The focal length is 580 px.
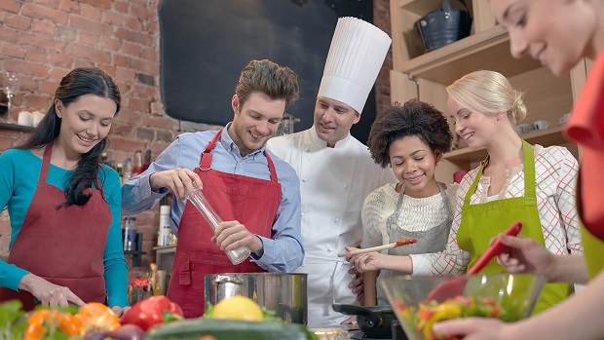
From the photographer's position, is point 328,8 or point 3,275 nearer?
point 3,275

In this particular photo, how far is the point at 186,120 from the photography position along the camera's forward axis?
3.84m

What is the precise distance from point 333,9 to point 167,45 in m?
1.38

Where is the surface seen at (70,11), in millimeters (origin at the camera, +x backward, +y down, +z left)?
(-3594, -986, 1437)

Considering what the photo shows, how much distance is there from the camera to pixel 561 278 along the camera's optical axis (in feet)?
3.08

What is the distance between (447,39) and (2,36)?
251 centimetres

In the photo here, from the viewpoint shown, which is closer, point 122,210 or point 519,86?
point 122,210

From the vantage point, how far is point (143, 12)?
3.86 m

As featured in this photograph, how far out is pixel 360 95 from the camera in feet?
7.82

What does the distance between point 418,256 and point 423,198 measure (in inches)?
10.7

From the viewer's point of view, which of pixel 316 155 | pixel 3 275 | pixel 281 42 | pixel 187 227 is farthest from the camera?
pixel 281 42

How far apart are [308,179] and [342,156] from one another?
6.8 inches

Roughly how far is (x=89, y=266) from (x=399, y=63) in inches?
81.1

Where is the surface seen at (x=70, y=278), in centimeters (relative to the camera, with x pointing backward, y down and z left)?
(-173, 32, 69)

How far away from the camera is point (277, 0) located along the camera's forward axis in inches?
167

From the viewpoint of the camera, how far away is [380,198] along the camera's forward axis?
6.85 feet

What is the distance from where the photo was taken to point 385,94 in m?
4.67

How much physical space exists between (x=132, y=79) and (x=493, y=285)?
134 inches

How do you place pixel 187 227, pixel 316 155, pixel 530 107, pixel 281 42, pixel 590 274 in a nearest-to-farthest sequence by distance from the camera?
pixel 590 274 < pixel 187 227 < pixel 316 155 < pixel 530 107 < pixel 281 42

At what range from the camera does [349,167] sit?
236 cm

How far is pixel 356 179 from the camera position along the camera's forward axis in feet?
7.72

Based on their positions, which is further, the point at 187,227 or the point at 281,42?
the point at 281,42

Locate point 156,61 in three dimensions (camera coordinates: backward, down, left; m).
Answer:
(-3.85, -0.72, 0.97)
